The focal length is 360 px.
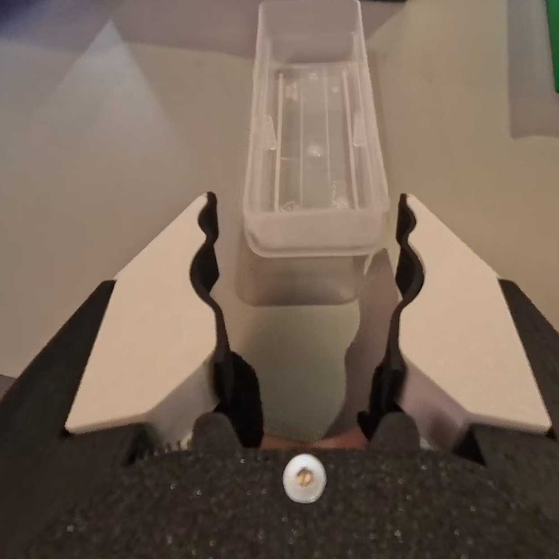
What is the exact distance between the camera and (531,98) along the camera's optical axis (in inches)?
7.40

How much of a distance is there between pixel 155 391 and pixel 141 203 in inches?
5.67

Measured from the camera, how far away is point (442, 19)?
221 mm

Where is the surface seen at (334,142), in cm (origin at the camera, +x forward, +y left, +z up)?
(18.4, -3.1, 7.6)

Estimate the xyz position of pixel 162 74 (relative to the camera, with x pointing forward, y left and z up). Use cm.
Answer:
(22.7, 7.6, 13.7)

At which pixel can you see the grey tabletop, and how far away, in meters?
(22, 174), 0.207 meters

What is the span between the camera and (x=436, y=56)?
0.685 feet

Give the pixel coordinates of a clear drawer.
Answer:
(311, 137)

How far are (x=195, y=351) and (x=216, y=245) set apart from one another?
106 millimetres

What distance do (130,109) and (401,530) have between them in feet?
0.797

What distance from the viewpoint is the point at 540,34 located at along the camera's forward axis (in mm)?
206

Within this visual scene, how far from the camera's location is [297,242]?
0.417 ft

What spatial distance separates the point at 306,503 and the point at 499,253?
5.95 inches

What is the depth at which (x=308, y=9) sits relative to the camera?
18.7 cm

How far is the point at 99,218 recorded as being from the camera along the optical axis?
19.0cm

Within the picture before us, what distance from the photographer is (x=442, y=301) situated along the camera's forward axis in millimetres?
82
